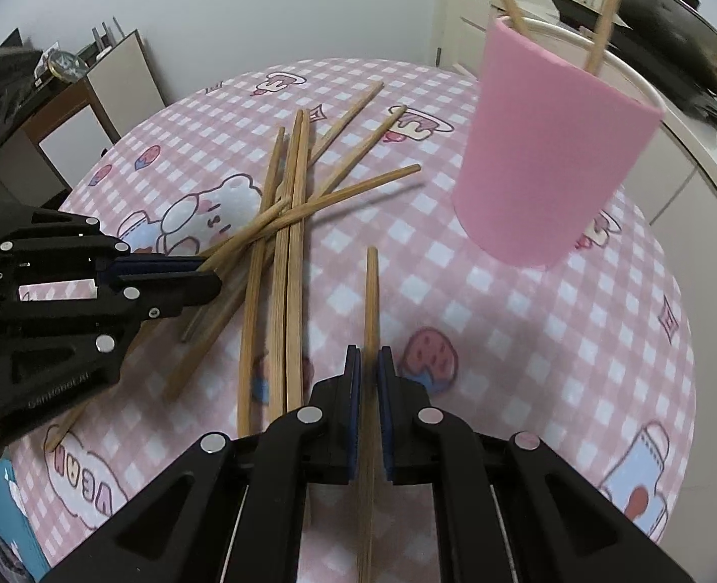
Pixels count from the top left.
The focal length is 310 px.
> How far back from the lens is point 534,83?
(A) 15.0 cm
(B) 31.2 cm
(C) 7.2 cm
(C) 7.2 cm
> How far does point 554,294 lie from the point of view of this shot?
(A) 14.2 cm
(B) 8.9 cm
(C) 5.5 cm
(A) 14.2 cm
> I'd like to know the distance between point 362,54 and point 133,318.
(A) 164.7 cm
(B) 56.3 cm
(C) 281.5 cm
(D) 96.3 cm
(A) 164.7 cm
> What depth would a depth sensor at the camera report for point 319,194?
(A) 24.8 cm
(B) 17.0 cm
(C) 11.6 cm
(B) 17.0 cm
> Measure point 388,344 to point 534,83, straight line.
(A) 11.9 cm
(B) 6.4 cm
(A) 11.9 cm
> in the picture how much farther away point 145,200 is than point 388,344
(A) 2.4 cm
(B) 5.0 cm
(B) 5.0 cm
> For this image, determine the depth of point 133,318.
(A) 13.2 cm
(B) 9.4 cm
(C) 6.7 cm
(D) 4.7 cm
(B) 9.4 cm
